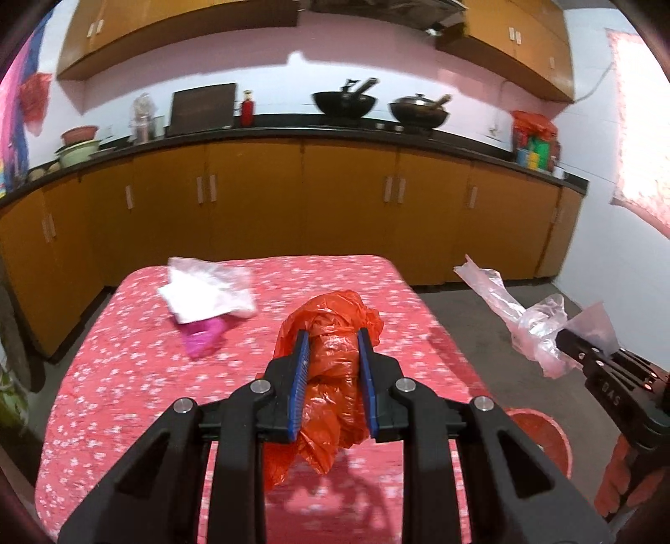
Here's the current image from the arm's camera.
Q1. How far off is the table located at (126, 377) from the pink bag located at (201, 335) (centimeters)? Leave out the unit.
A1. 12.6

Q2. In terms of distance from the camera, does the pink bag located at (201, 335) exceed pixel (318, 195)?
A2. no

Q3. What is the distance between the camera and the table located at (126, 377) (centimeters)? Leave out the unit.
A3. 22.1

